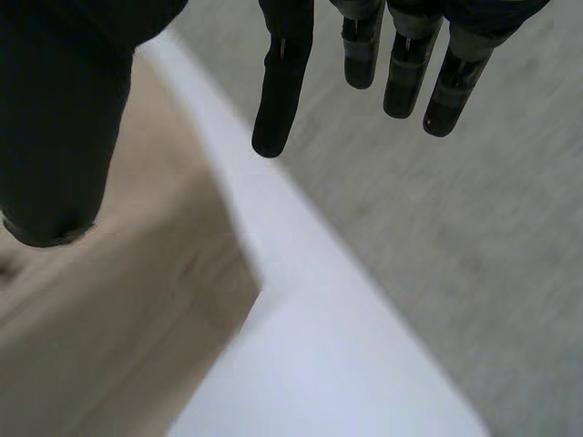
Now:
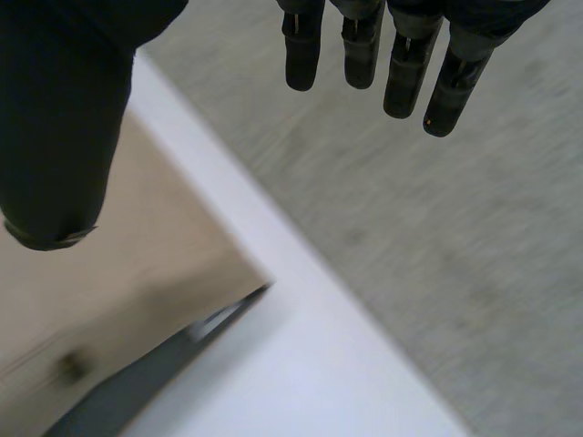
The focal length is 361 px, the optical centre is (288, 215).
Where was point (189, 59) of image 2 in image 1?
[215, 40]
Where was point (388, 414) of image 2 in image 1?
[383, 359]
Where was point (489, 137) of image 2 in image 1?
[487, 125]
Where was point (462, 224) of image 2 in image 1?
[458, 202]
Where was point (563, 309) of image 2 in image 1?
[540, 280]
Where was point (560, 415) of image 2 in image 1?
[529, 367]
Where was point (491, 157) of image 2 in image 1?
[488, 143]
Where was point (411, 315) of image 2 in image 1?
[408, 280]
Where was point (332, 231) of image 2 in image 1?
[342, 204]
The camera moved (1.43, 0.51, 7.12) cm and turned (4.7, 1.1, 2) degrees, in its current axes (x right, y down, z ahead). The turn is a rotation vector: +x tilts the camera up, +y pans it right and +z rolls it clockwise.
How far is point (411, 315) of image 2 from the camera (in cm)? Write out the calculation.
Same point in image 1: (408, 280)
Lens distortion: small
Without the rotation = (408, 280) rotated by (-4.7, -1.1, -2) degrees = (405, 306)
Shift in y = 306 - 315 = -9 px, too small to triangulate
Depth by eye ≈ 55.5 cm
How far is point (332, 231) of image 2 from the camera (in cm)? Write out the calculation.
Same point in image 1: (342, 204)
Lens distortion: small
Without the rotation = (342, 204) rotated by (-4.7, -1.1, -2) degrees = (335, 232)
Shift in x = 335 - 332 = 3 px, too small to triangulate
Depth by eye ≈ 59.4 cm
